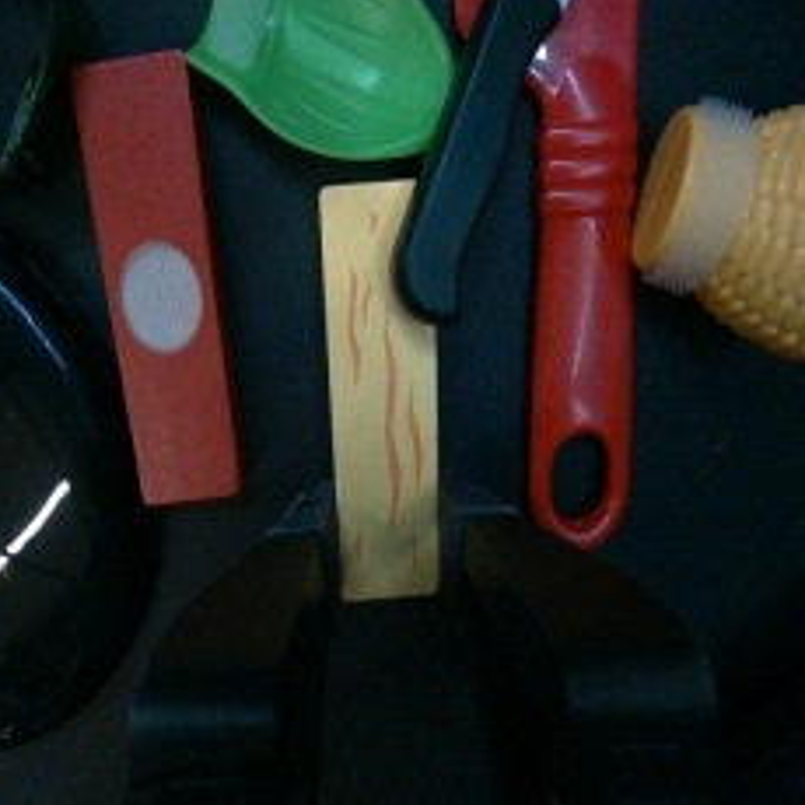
Query: Which way sideways should the white disc at 155,292 move so that it sits halfway across the photo horizontally?
Result: right
Query: Left or right: which way does the white disc at 155,292 travel to reach the tan oblong block at 383,386 in this shot?
Result: right
Query: width of the white disc at 155,292 more than 4 cm? Write 1 for yes and 0 for no.
Result: 0
Query: From the camera's view, does the red-handled utensil at 565,327 sit to the right or to the left of the tan oblong block at 383,386?
Result: right
